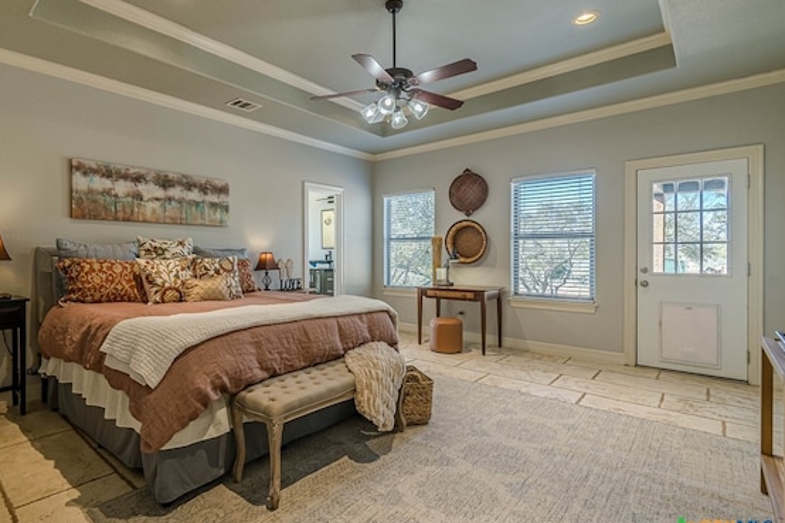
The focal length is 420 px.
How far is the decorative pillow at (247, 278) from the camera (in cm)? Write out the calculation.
Endpoints: (241, 258), (251, 292)
Physical size: about 35.6 cm
Size in the image = sqrt((251 - 241)^2 + (292 - 258)^2) = 35 px
Depth = focal length * physical size / size in the image = 420 * 35.6 / 35 = 427.2 cm
